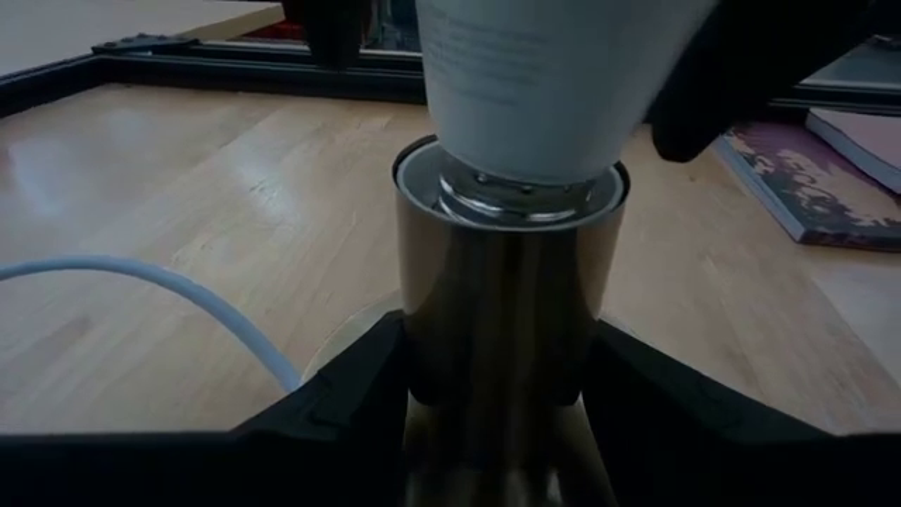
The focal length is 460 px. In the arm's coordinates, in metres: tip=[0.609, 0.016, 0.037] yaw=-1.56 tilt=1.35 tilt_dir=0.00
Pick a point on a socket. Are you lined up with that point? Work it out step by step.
Socket: pixel (510, 295)
Where the gripper would land if it went straight down: (485, 423)
Error right in the image ~ -0.002 m
Error up in the image ~ -0.024 m (measured parallel to the ground, though from here the point appears above the landing spot)
Image right, in the arm's axes = (cos(yaw), sin(yaw)) = (cos(-1.56), sin(-1.56)) = (0.011, -1.000)
Image up, in the arm's axes = (-sin(yaw), cos(yaw)) = (1.000, 0.011)
Move = error right * image right + error up * image up = -0.002 * (0.011, -1.000) + (-0.024) * (1.000, 0.011) = (-0.024, 0.002) m
Goal = tip + move = (0.609, 0.016) + (-0.024, 0.002) = (0.585, 0.018) m
Distance to move = sqrt((-0.024)**2 + 0.002**2) = 0.024 m
Lined up (within 0.02 m)? 0.024 >= 0.02, so no
